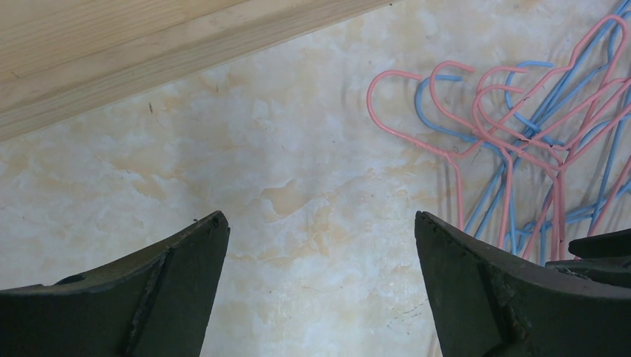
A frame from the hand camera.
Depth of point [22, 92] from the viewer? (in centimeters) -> 21 centimeters
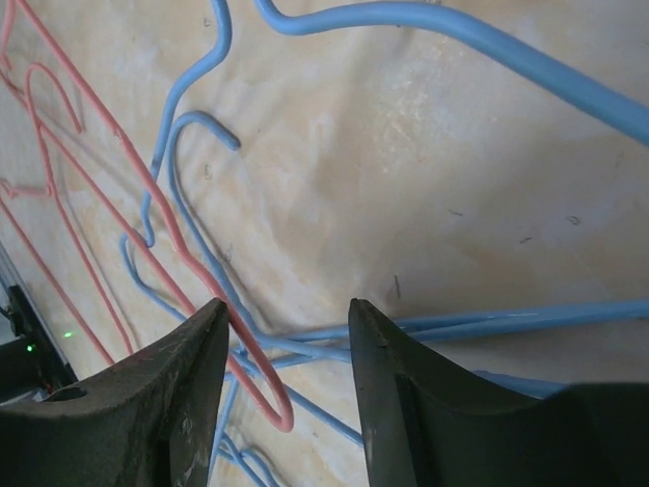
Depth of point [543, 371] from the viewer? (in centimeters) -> 12 centimeters
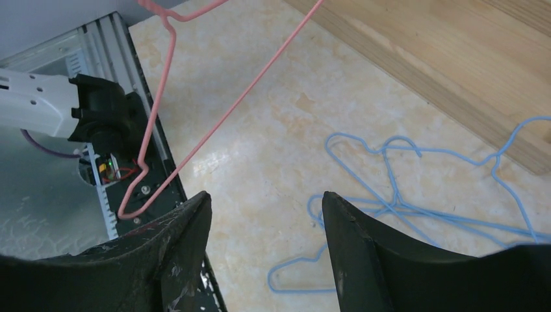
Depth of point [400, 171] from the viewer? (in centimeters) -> 43 centimeters
